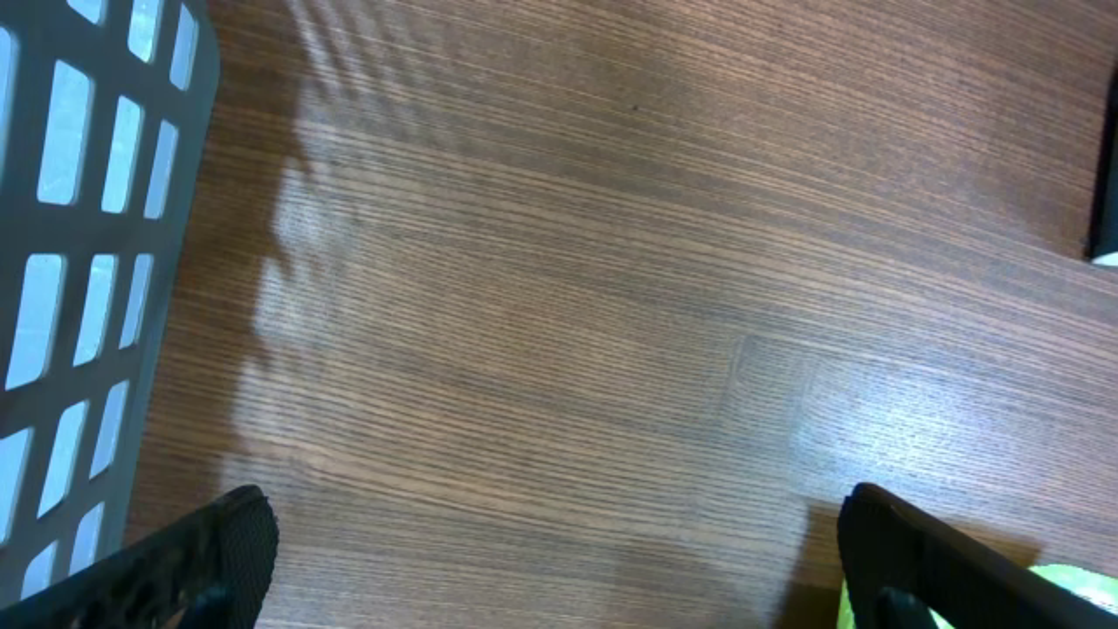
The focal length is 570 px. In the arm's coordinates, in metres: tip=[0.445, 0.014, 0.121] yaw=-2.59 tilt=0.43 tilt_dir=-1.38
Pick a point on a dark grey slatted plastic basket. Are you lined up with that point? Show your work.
Dark grey slatted plastic basket: at (107, 60)
Where the gripper would land: (506, 382)
Offset right in the picture ≈ -0.101 m
Offset up in the picture ≈ 0.092 m
Picture right, in the arm's axes = (cos(yaw), sin(yaw)) = (cos(-2.59), sin(-2.59)) = (-0.852, -0.524)
Picture up, in the arm's axes = (-sin(yaw), cos(yaw)) = (0.524, -0.852)
Move = offset right * picture right + offset up * picture up = -0.101 * (-0.852, -0.524) + 0.092 * (0.524, -0.852) = (0.134, -0.025) m
Goal = tip + move = (0.445, 0.014) + (0.134, -0.025) = (0.579, -0.011) m
Length of the move = sqrt(0.134^2 + (-0.025)^2) = 0.136 m
Lined up (within 0.02 m)? 0.136 >= 0.02, so no
